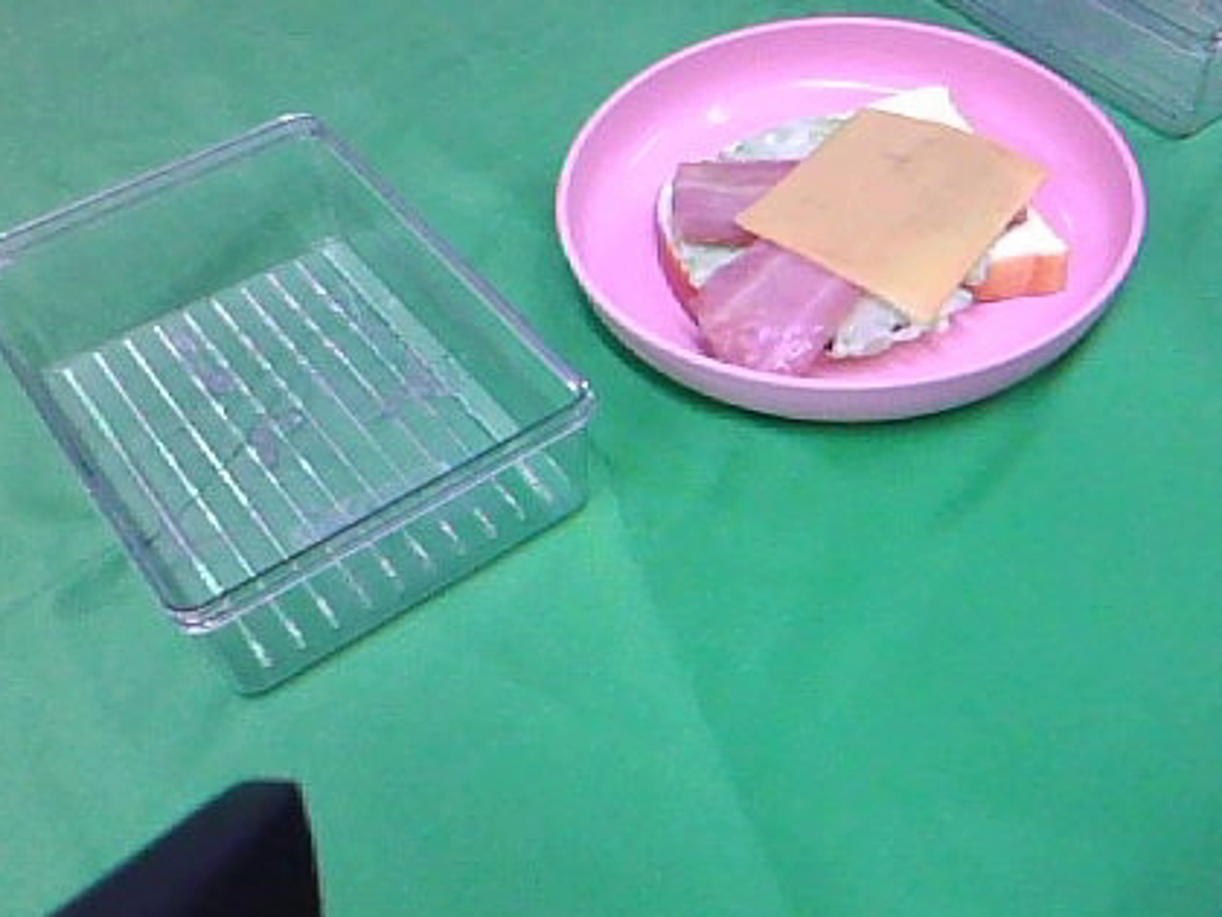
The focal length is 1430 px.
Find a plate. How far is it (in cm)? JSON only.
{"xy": [723, 91], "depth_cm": 57.8}
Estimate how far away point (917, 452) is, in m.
0.476
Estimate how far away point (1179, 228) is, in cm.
54.8
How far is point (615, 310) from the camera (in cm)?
48.3
